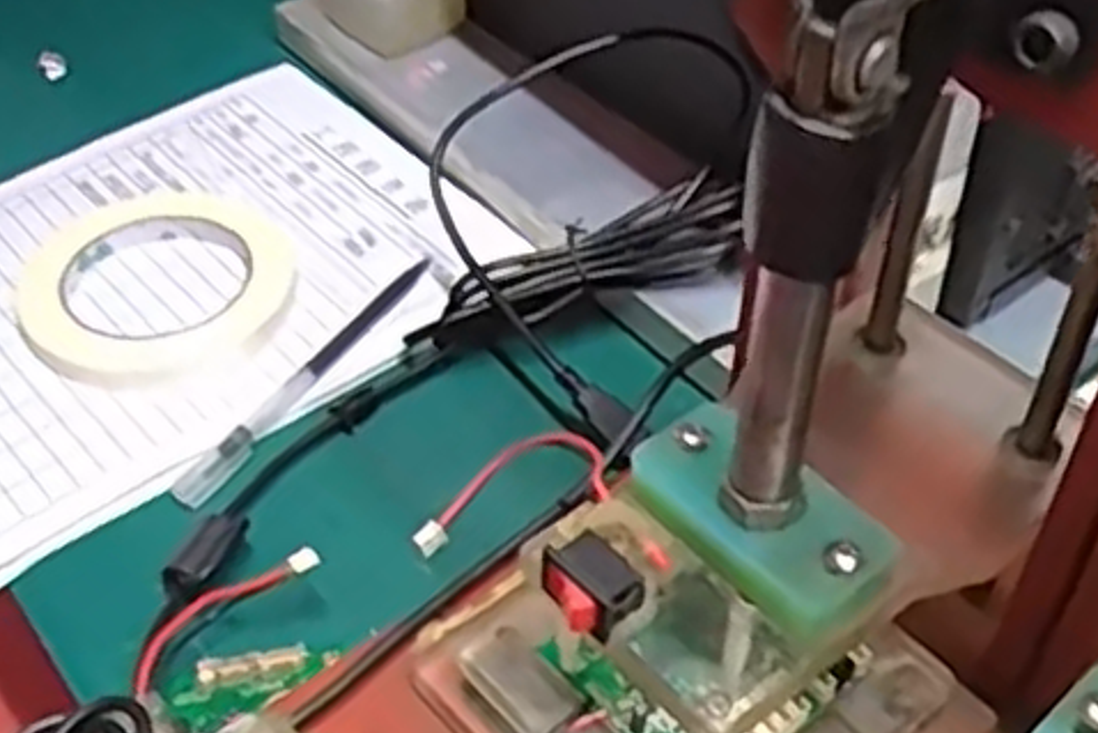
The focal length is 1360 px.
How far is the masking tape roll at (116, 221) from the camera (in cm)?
58.1
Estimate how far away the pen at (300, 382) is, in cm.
55.6
